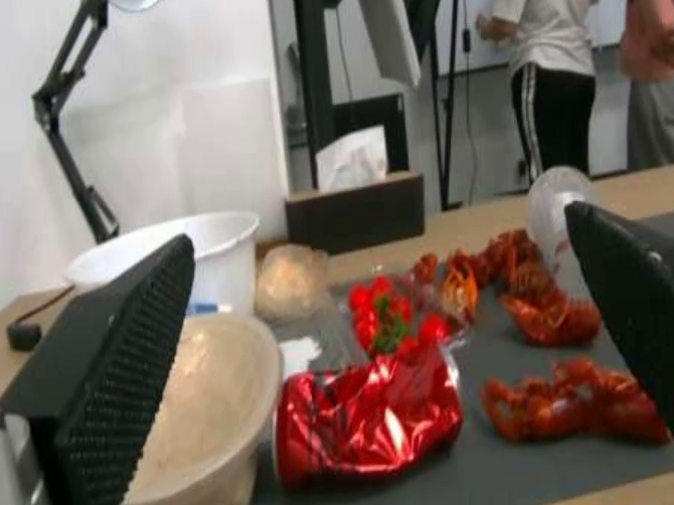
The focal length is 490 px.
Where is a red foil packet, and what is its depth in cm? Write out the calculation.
Position in the image: (357, 423)
Edge pixels: (273, 439), (460, 401)
Size in the image = sqrt((460 - 273)^2 + (439 - 401)^2) = 191 px
True size ≈ 12.5 cm
Distance from the camera = focal length * true size / size in the image = 490 * 12.5 / 191 = 32.1 cm
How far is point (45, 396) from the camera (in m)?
0.07
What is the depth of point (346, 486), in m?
0.33
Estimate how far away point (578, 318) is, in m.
0.43
